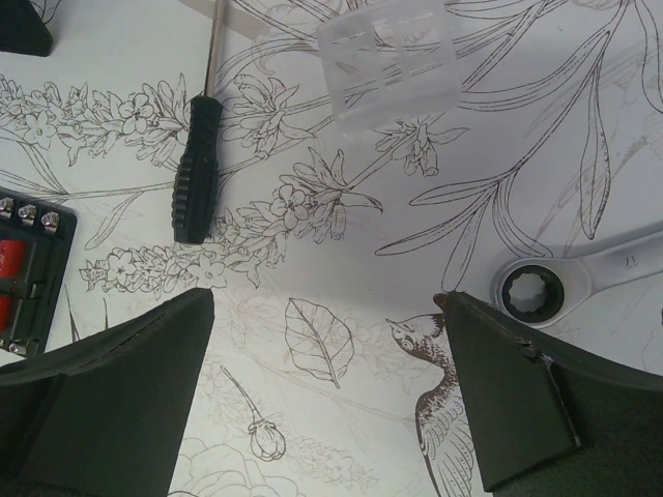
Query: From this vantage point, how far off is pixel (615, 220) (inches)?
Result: 7.3 in
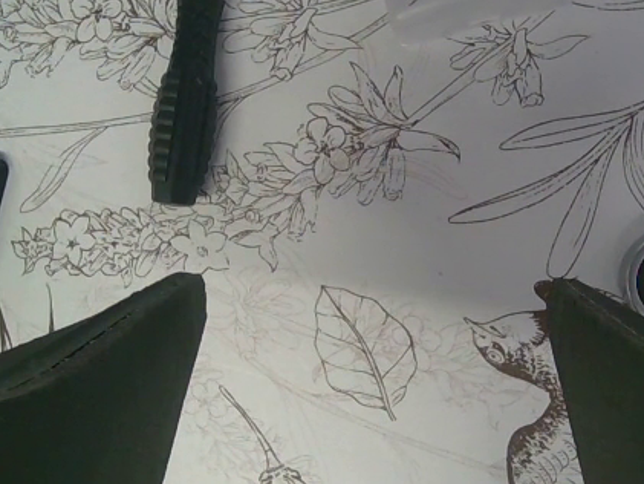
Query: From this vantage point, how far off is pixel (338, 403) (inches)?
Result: 8.3 in
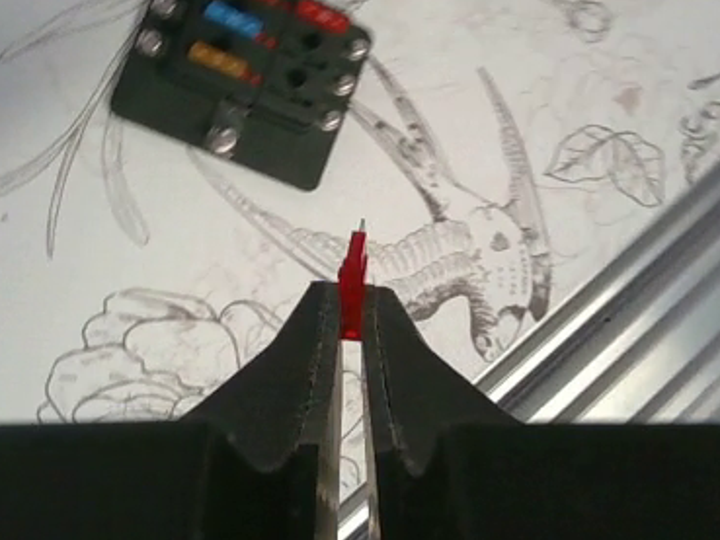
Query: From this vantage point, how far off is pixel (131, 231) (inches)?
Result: 11.4 in
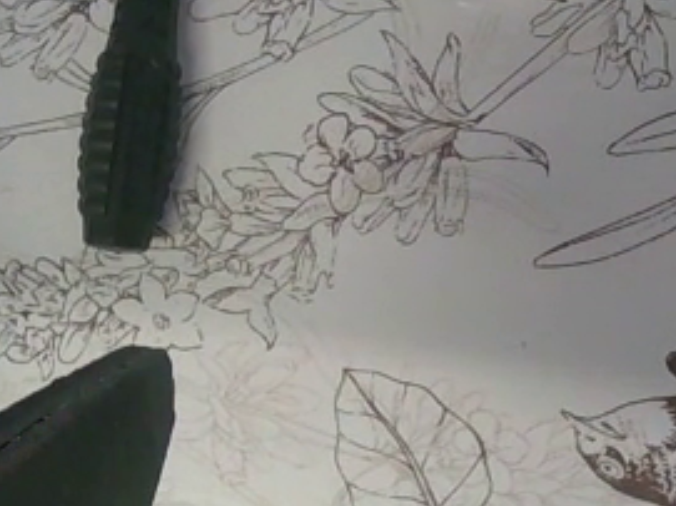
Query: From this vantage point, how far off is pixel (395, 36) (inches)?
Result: 8.8 in
